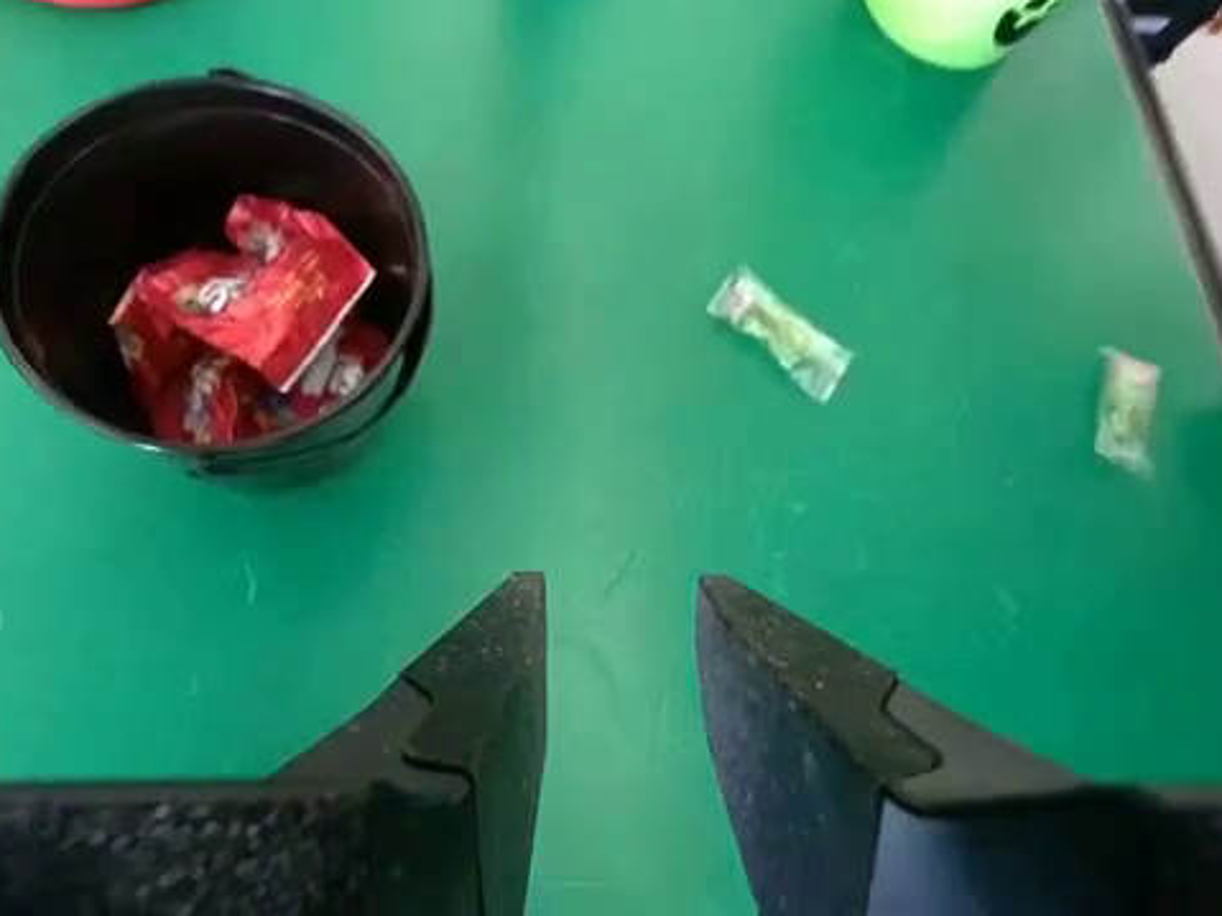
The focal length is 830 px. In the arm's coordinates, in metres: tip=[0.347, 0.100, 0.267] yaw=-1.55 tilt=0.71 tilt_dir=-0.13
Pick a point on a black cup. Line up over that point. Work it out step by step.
Black cup: at (126, 184)
Spot straight below the gripper: (501, 718)
Error right in the image ≈ -0.156 m
Error up in the image ≈ 0.193 m
Image right, in the arm's axes = (cos(yaw), sin(yaw)) = (cos(-1.55), sin(-1.55)) = (0.021, -1.000)
Image up, in the arm's axes = (-sin(yaw), cos(yaw)) = (1.000, 0.021)
Move = error right × image right + error up × image up = -0.156 × (0.021, -1.000) + 0.193 × (1.000, 0.021) = (0.190, 0.160) m
New position = tip + move = (0.347, 0.100) + (0.190, 0.160) = (0.537, 0.260) m
Length of the move = √(0.190² + 0.160²) = 0.248 m
Lined up to begin with (within 0.02 m)? 0.248 ≥ 0.02, so no
